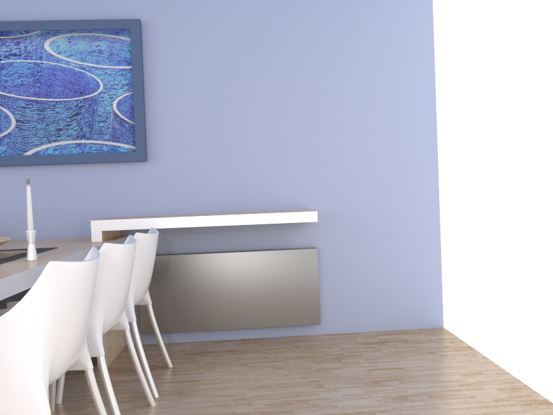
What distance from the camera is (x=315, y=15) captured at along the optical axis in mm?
3779

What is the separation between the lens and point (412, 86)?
12.5 feet

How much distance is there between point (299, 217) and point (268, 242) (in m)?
0.53

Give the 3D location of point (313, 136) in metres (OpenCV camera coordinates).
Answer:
(0.25, -0.47, 3.80)

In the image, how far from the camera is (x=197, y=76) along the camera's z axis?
3757mm

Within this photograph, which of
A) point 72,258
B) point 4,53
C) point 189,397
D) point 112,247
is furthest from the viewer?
point 4,53

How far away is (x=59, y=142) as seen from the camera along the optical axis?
12.0 feet

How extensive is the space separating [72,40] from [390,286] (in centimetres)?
260

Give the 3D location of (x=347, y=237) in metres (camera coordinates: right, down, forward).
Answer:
(0.48, 0.20, 3.82)

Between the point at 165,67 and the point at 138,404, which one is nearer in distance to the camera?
the point at 138,404

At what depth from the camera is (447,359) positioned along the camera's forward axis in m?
3.15

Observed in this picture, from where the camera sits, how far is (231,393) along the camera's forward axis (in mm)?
2773

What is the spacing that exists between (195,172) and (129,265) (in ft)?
4.85

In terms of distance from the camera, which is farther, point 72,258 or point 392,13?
point 392,13

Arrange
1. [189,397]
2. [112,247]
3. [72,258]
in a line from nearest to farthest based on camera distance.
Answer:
[112,247] < [72,258] < [189,397]

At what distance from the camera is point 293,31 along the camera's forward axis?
12.4ft

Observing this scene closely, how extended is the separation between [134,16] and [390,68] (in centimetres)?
171

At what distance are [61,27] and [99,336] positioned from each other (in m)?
2.27

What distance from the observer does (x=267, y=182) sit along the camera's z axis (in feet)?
12.4

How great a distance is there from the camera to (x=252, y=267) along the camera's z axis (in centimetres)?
372

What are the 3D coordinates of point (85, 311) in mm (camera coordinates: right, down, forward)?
(-588, 322, 1791)

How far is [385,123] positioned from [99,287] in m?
2.31

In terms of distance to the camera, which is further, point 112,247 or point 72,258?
point 72,258
